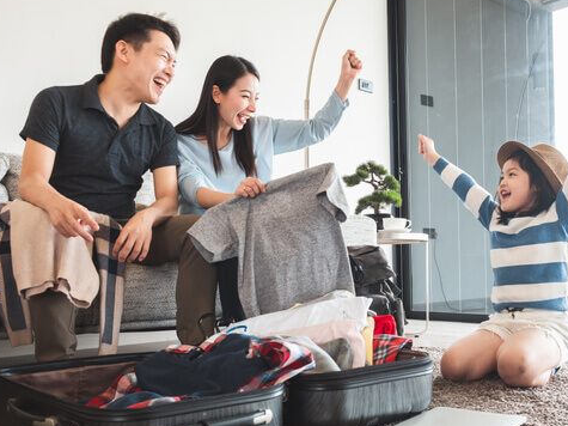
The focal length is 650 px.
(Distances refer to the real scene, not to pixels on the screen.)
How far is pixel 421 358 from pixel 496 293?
694 millimetres

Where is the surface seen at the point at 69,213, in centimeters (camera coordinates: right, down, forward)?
(-49, 0, 155)

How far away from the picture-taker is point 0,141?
2794 millimetres

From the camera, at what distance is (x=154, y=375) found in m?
1.25

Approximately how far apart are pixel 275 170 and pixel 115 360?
2340 millimetres

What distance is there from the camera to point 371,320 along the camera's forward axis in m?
1.50

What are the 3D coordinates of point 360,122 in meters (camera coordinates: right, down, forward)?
(0.50, -0.59, 4.21)

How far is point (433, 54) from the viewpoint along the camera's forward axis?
4.15 m

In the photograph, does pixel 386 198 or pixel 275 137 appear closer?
pixel 275 137

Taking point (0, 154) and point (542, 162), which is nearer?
point (542, 162)

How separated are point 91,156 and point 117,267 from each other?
1.12 ft

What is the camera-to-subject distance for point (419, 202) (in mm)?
4215

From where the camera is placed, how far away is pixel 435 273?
4048 mm

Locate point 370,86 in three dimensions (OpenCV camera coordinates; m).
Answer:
(0.57, -0.83, 4.29)

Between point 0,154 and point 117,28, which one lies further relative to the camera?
point 0,154

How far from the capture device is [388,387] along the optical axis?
1.24m

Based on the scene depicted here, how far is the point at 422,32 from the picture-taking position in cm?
424

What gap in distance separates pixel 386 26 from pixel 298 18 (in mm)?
813

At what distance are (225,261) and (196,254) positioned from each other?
3.5 inches

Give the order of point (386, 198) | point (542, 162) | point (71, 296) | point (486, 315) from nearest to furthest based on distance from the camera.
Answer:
point (71, 296) → point (542, 162) → point (386, 198) → point (486, 315)

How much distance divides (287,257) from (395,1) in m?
3.24

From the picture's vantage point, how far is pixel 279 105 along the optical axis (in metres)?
3.76

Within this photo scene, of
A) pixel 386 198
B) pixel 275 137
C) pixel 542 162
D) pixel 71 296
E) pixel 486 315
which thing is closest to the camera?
pixel 71 296
